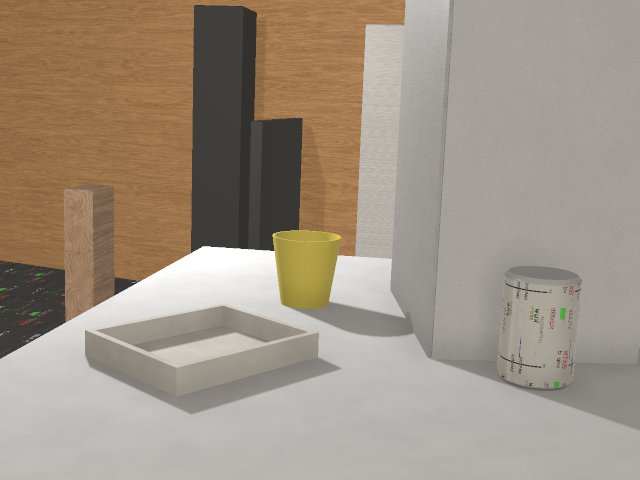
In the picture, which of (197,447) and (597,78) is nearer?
(197,447)

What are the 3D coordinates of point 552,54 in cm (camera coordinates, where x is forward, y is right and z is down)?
(83.5, 23.5, -18.8)

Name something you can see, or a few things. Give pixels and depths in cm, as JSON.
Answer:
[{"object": "can", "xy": [539, 327], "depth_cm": 78.4}, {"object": "tray", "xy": [199, 342], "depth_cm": 90.2}]

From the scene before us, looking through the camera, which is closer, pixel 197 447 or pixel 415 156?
pixel 197 447

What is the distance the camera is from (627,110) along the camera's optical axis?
848mm

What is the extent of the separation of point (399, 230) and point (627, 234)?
338 millimetres

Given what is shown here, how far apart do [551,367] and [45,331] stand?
3.12 m

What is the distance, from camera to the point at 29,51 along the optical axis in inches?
184.93

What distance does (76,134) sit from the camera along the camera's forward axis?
4641 millimetres

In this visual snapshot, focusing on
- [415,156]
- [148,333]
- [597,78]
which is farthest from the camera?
[415,156]

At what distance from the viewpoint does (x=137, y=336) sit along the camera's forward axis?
2.910 feet

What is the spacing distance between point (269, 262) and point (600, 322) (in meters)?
0.62

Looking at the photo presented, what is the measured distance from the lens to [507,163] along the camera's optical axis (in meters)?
0.85

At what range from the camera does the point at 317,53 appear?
13.065 feet

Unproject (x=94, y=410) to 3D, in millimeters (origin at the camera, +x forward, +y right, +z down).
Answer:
(705, -193, 146)

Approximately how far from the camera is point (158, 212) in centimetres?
448.6

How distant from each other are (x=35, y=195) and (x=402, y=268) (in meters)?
4.14

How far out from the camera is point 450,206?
0.86m
